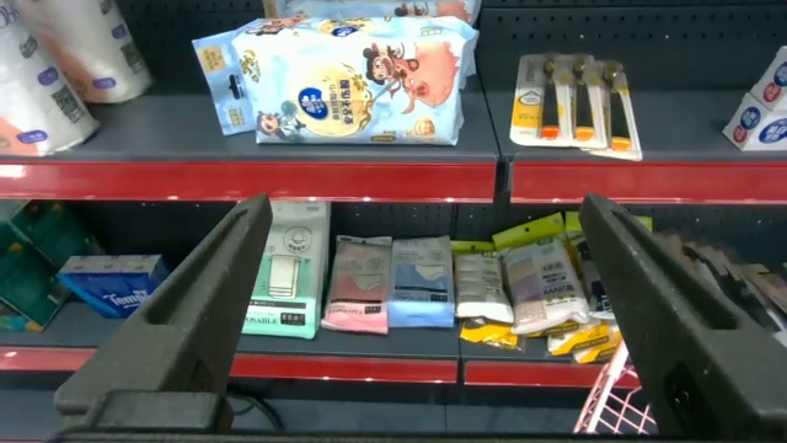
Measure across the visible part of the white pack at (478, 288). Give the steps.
Actual span ≈ 8.6 cm
Opposite edges: (456, 289), (502, 287)
Apparent span = √((502 − 456)² + (289 − 287)²) = 46 px
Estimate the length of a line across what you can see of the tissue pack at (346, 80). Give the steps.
Actual span ≈ 19.2 cm
Opposite edges: (244, 80), (462, 80)
Apparent span = 462 − 244 = 218 px
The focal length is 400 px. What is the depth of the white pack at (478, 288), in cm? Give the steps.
Depth = focal length × actual span ÷ apparent span = 400 × 8.6 ÷ 46 = 74.8 cm
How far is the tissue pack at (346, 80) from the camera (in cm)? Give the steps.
Depth = focal length × actual span ÷ apparent span = 400 × 19.2 ÷ 218 = 35.2 cm
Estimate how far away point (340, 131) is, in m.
0.378
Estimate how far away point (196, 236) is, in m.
0.868
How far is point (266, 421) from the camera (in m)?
0.915
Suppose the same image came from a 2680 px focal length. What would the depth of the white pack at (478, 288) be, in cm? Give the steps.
Depth = focal length × actual span ÷ apparent span = 2680 × 8.6 ÷ 46 = 501.0 cm
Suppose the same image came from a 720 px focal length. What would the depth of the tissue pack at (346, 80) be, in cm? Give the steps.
Depth = focal length × actual span ÷ apparent span = 720 × 19.2 ÷ 218 = 63.4 cm
